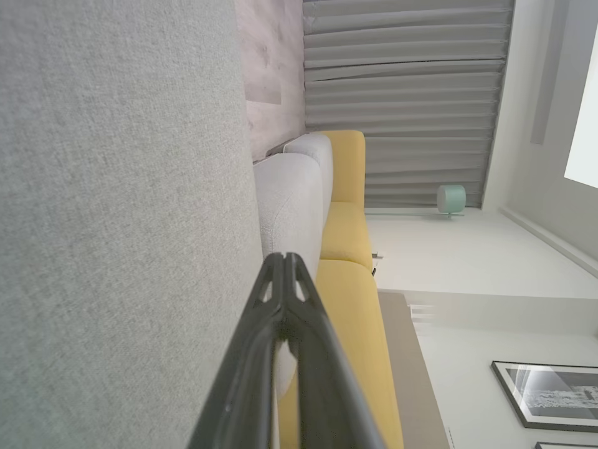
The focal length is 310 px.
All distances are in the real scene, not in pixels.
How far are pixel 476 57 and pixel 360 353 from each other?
3375mm

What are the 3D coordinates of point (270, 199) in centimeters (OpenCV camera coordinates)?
(-7.1, -6.3, 75.7)

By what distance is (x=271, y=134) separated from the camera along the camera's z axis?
1.95 m

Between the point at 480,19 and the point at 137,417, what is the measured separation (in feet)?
13.24

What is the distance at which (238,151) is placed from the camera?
30.2cm

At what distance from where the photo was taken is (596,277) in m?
2.12

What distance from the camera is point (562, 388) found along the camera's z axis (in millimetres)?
1525

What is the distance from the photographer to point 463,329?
6.693 ft

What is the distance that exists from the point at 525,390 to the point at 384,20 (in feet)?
10.93

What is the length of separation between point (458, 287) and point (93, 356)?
2.28 metres

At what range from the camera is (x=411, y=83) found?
130.51 inches

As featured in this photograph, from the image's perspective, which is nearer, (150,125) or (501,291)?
(150,125)

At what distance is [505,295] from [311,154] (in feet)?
4.95

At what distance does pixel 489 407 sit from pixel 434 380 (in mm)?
268

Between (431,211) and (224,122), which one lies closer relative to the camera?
(224,122)

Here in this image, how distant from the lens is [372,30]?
3.19 metres

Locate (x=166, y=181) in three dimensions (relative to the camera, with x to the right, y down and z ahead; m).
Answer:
(-0.077, -0.025, 0.173)

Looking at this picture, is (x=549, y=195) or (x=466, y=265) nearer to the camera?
(x=466, y=265)

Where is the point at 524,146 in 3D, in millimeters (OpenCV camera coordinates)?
(2344, -814, 3274)

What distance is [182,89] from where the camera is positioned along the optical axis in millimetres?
192

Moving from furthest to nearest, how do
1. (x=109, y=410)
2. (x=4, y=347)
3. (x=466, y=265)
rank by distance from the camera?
(x=466, y=265), (x=109, y=410), (x=4, y=347)

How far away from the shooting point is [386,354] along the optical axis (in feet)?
3.83

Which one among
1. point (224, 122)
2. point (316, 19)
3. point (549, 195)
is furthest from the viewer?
point (316, 19)
